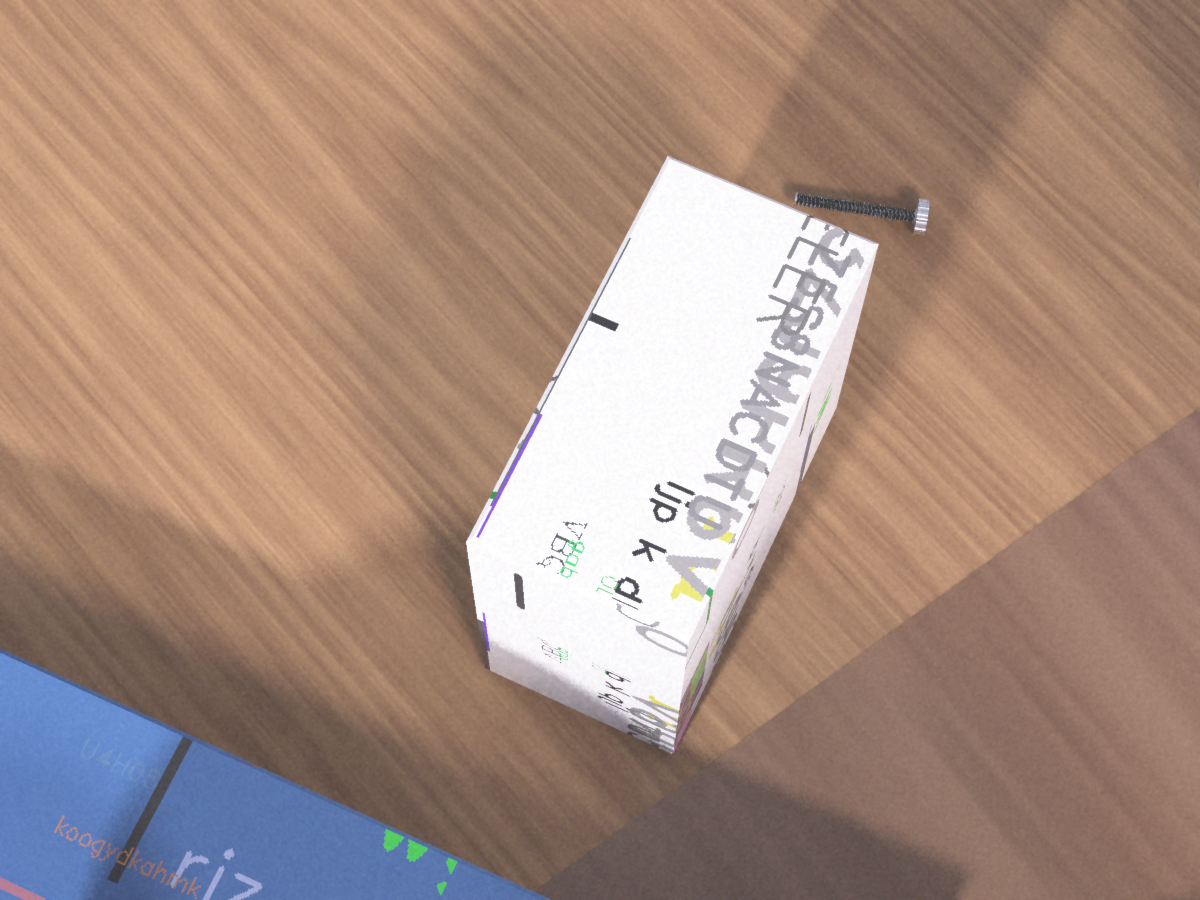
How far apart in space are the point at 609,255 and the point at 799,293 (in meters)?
0.09

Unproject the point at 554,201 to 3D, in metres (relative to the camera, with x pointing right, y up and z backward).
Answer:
(-0.009, 0.049, -0.458)

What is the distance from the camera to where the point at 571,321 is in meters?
0.45

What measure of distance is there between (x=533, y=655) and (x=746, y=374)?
0.07 metres

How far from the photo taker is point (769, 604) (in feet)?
1.40

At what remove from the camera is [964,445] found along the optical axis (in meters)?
0.44

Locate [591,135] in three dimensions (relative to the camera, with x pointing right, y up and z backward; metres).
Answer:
(-0.002, 0.062, -0.463)

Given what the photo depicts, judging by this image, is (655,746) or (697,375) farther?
(655,746)

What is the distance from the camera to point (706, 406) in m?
0.36

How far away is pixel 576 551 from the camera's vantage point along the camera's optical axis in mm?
356

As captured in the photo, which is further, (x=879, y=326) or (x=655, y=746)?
(x=879, y=326)

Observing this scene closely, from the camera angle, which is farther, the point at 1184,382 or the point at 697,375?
the point at 1184,382

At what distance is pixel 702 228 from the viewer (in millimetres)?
377

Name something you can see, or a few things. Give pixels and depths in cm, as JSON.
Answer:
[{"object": "box", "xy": [667, 452], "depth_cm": 36.2}]

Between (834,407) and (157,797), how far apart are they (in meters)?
0.14

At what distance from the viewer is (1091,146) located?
46.3 cm

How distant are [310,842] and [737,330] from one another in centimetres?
10.7

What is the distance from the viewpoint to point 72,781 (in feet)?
1.25
